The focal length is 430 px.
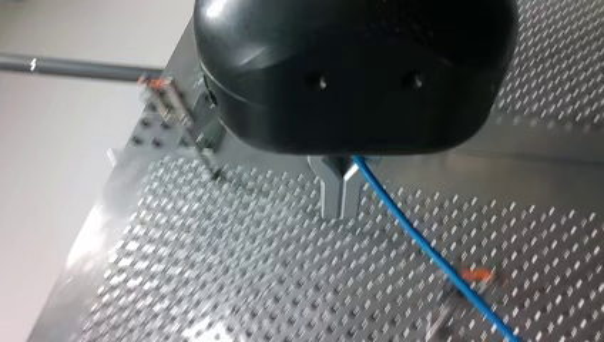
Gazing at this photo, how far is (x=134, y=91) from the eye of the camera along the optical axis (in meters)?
1.666

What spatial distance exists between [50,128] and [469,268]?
163.7 cm

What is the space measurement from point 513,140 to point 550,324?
0.216 metres

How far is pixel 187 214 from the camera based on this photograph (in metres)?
0.515

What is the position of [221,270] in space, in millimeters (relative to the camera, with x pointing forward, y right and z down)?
(473, -92, 98)

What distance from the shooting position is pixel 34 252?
1338 mm

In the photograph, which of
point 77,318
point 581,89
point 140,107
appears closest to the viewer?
point 77,318

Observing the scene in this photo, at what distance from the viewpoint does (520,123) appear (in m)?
0.535

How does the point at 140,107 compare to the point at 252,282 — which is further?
the point at 140,107

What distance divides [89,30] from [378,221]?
1.857 metres

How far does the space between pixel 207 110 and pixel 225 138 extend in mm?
56

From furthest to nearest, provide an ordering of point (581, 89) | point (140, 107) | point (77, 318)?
point (140, 107) → point (581, 89) → point (77, 318)

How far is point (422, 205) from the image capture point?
488 mm

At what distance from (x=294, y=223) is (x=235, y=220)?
0.227 feet

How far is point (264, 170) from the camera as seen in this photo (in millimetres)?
538

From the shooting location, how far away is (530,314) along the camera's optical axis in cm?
41.5

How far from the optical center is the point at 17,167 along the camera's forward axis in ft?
5.004

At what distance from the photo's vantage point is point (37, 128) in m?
1.618

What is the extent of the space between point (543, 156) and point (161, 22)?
68.38 inches

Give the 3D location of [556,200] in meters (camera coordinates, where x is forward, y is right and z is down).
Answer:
(0.475, 0.273, 0.021)

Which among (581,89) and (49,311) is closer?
(49,311)

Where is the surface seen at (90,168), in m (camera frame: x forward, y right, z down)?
(1.504, -0.744, -0.040)

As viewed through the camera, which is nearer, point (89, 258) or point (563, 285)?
point (563, 285)
